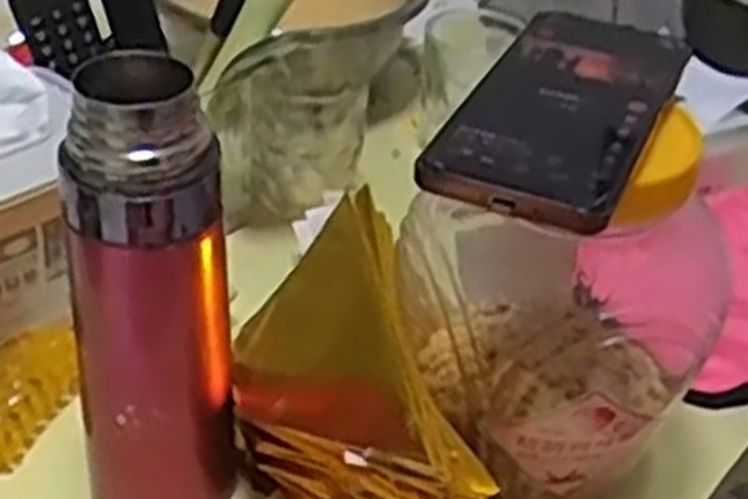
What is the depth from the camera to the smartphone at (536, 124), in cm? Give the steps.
Edge pixels: (599, 20), (501, 214)
Actual span across the line of sight ≈ 8.9 cm
Span in pixels = sqrt((599 - 501)^2 + (214 - 20)^2) = 217 px
Focal length ≈ 1140 px
Distance = focal length * actual span / span in pixels = 1140 * 8.9 / 217 = 46.8 cm
